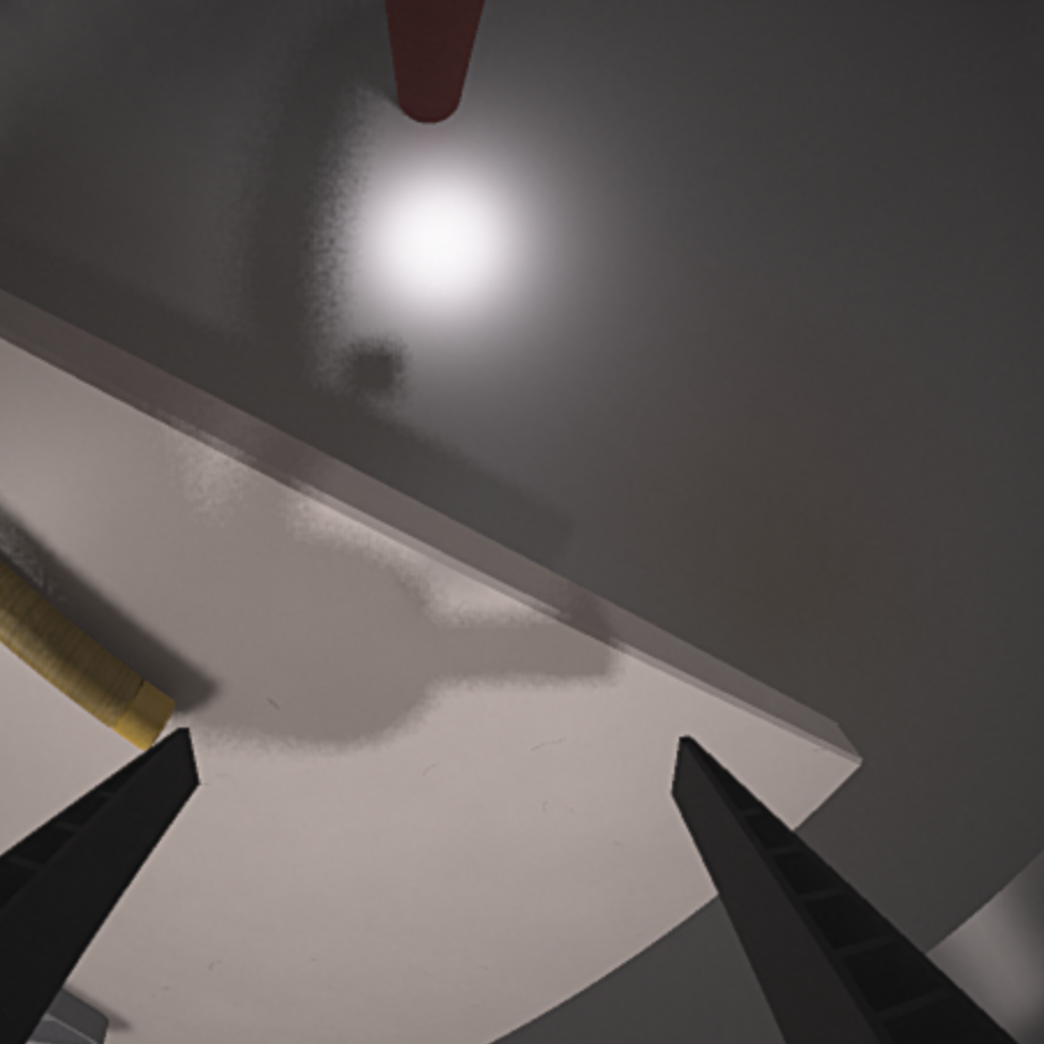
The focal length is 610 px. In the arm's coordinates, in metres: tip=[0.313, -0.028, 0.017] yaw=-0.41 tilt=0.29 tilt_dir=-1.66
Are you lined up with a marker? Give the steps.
Marker: at (24, 617)
Going straight down, the gripper lands at: (423, 626)
Offset right in the image ≈ -0.109 m
Offset up in the image ≈ 0.014 m
Image right, in the arm's axes = (cos(yaw), sin(yaw)) = (cos(-0.41), sin(-0.41)) = (0.917, -0.399)
Image up, in the arm's axes = (-sin(yaw), cos(yaw)) = (0.399, 0.917)
Move = offset right × image right + offset up × image up = -0.109 × (0.917, -0.399) + 0.014 × (0.399, 0.917) = (-0.094, 0.056) m
Target = tip + move = (0.313, -0.028) + (-0.094, 0.056) = (0.219, 0.028) m
Length of the move = √((-0.094)² + 0.056²) = 0.109 m
Lined up (within 0.02 m)? 0.109 ≥ 0.02, so no
